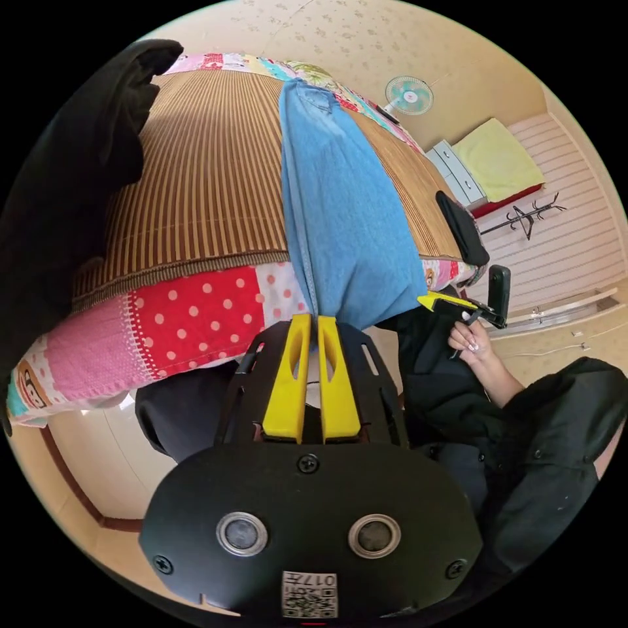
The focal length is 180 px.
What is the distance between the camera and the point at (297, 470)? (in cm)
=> 4.5
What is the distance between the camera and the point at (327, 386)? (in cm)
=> 7.8
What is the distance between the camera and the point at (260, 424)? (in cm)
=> 6.3
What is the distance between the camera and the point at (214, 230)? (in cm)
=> 16.8
